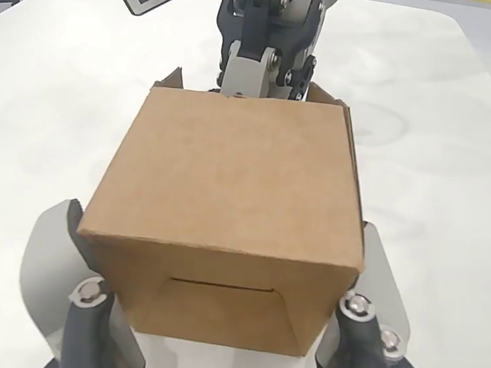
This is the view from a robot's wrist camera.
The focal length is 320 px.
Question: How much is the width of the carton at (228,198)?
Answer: Around 83 mm.

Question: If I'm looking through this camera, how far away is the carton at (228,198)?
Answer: Around 100 mm.

